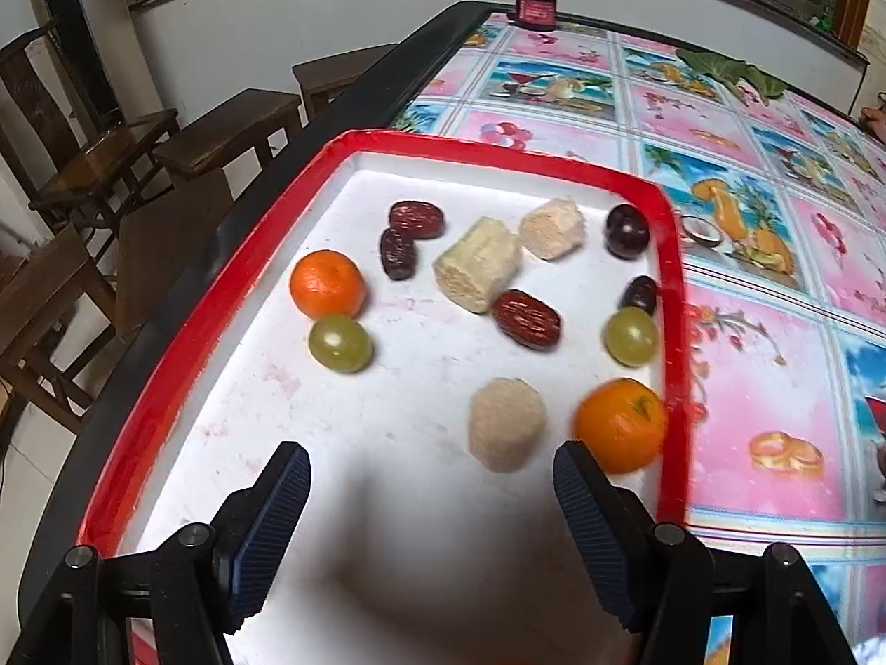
- Is the green grape too wide to be grasped by fingers that can open only to 6.8 cm? (Y/N)
= N
- Where the red tray near (171, 357) is the reference, is the green grape right or left of it in the photo?
= right
